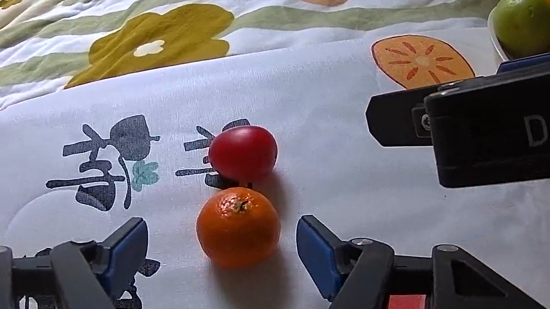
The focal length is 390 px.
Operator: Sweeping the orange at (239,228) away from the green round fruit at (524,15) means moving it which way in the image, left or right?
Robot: Left
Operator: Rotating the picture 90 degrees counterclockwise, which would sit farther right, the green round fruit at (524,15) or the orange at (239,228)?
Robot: The orange
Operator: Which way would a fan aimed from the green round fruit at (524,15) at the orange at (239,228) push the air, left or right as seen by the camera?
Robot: Left
